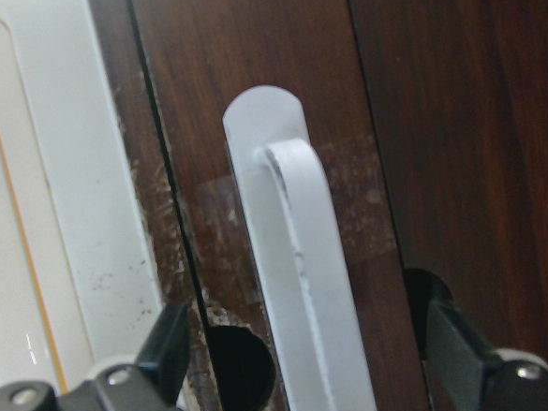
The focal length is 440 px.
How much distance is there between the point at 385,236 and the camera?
17.4cm

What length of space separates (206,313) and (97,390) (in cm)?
6.8

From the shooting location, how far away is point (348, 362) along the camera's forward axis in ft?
0.44

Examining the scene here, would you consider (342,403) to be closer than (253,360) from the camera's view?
Yes

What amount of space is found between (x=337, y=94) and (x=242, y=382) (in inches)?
4.53

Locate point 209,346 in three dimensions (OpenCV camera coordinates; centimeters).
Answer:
(-2.4, 5.2, 16.2)

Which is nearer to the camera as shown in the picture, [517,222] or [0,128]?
[0,128]

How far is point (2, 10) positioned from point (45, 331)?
112mm

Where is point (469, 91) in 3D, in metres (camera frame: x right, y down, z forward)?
(0.080, -0.047, 0.179)

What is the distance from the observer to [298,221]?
0.13m

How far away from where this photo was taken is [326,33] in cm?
16.5

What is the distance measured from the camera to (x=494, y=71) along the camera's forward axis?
18.0 centimetres

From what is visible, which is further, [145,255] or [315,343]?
[145,255]

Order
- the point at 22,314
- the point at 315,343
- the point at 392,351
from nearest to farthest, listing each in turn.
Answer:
the point at 315,343 < the point at 22,314 < the point at 392,351

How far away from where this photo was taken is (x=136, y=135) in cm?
15.3

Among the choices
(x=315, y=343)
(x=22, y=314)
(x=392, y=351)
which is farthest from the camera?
(x=392, y=351)

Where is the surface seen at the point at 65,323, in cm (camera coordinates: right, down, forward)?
(-7.4, 4.2, 15.6)

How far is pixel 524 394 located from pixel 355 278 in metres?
0.09

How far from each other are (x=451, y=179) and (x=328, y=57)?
70mm

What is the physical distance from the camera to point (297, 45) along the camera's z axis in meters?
0.16

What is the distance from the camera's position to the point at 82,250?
156mm

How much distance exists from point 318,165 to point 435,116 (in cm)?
7.1

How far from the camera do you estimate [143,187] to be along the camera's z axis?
15.5 cm
